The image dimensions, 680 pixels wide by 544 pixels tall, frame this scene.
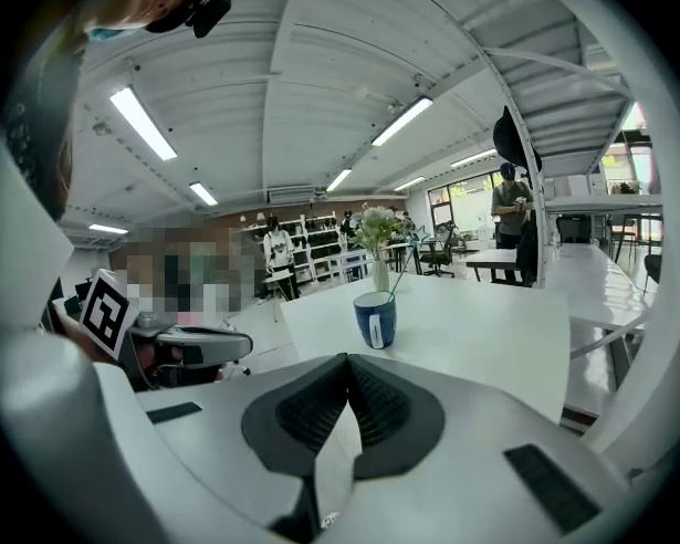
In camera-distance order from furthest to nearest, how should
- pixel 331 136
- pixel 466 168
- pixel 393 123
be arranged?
pixel 466 168, pixel 331 136, pixel 393 123

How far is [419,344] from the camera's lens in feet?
0.978

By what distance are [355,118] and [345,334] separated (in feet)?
11.085

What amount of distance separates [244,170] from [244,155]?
63.8 cm

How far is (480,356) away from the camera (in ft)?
0.697

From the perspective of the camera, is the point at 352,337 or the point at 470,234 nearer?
the point at 352,337

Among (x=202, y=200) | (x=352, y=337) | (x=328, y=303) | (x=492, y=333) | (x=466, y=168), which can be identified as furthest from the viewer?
(x=466, y=168)

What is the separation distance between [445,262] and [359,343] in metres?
3.220

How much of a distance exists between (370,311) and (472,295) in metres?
0.382

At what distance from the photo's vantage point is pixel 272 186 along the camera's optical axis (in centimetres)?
434.2

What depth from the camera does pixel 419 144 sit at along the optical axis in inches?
128.75

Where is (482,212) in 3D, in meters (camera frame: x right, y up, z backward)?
(4.634, 1.936, -4.246)

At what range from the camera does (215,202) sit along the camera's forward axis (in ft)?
11.267

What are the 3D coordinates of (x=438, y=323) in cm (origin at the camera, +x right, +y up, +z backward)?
(23.2, -12.3, -35.1)

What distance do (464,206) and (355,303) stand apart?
253.64 inches

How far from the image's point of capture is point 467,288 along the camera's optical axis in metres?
0.496

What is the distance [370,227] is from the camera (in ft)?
1.806

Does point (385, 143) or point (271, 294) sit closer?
point (385, 143)

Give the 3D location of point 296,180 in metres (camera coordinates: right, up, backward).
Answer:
(-1.264, 2.638, -4.424)

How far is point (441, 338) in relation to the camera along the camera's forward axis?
11.57 inches

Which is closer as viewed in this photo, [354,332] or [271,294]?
[354,332]

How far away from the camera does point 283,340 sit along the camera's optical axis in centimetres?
212.1

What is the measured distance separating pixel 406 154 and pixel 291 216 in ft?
12.471
